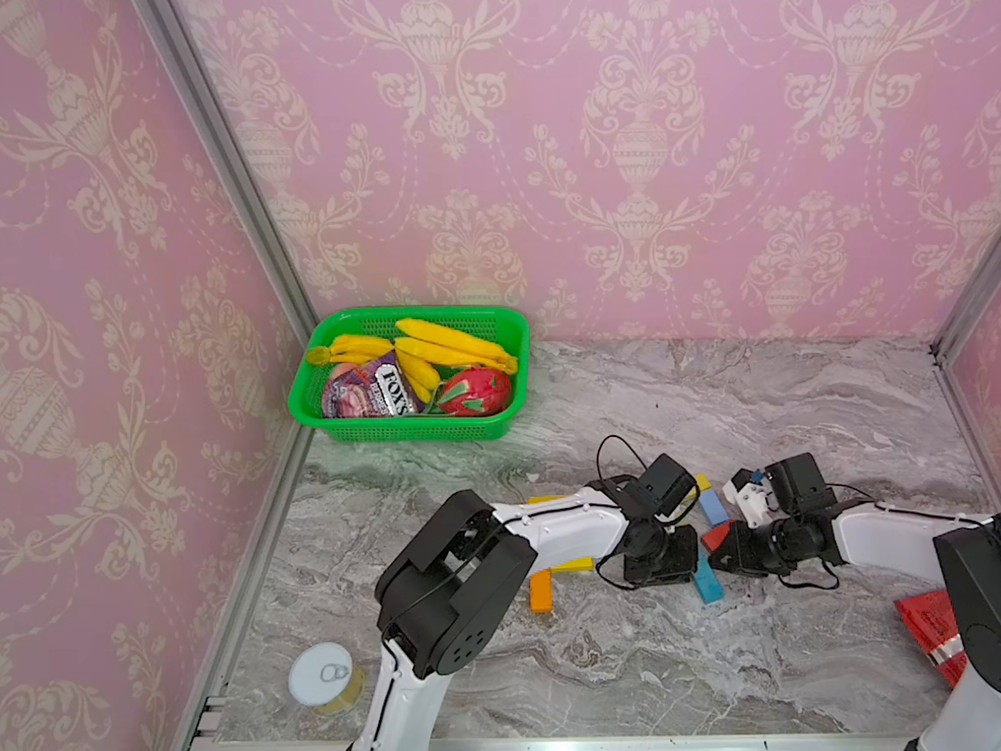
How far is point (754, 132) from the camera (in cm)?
93.4
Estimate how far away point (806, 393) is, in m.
1.17
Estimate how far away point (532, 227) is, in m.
1.06
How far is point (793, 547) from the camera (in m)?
0.82
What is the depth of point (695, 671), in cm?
86.1
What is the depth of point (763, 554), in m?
0.85
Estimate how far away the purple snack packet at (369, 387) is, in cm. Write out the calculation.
Real size ≈ 13.9 cm
Endpoints: (325, 393), (413, 381)
Size in pixels = √((413 - 325)² + (393 - 381)²) = 89 px
Focal length ≈ 650 px
Distance from the camera = focal length × real size / size in pixels = 650 × 13.9 / 89 = 101.5 cm
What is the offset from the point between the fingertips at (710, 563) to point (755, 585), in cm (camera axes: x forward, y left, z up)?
-1.5, -6.3, -2.8
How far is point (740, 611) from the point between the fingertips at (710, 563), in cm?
7.8
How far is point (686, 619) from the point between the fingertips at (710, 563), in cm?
9.2
